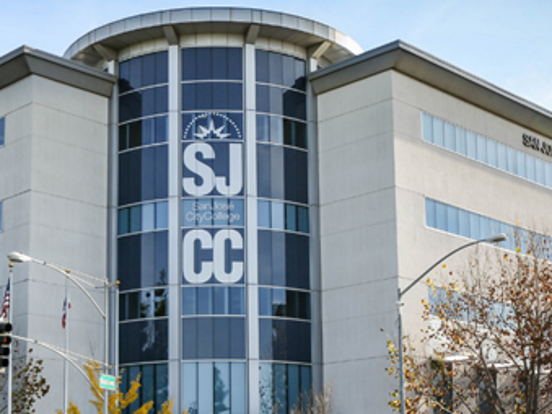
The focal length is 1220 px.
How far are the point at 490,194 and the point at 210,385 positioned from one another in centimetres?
1633

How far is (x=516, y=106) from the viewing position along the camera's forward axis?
197 feet

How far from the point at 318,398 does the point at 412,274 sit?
6707 mm

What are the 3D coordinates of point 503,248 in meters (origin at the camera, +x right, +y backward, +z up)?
(10.68, -57.60, -1.95)

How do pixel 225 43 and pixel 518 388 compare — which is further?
pixel 225 43

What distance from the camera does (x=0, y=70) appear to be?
177 ft

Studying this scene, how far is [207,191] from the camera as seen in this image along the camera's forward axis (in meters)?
54.7

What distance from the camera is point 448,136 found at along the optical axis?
5669 cm

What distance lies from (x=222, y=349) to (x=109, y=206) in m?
8.70

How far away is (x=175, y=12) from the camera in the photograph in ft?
182

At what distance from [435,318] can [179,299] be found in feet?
36.6

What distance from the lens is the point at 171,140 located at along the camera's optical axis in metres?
55.2

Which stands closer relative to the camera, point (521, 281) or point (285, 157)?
point (521, 281)

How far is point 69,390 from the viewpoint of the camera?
5099 cm

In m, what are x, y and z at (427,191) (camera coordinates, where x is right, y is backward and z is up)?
(6.73, -54.53, 0.69)

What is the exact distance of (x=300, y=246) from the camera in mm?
55707

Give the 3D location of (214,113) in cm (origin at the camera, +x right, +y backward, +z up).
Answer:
(-282, -5533, 427)

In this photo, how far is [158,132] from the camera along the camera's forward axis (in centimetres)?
5559

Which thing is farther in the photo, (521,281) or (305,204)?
(305,204)

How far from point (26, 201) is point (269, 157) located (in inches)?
443

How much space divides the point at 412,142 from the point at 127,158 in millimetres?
13092
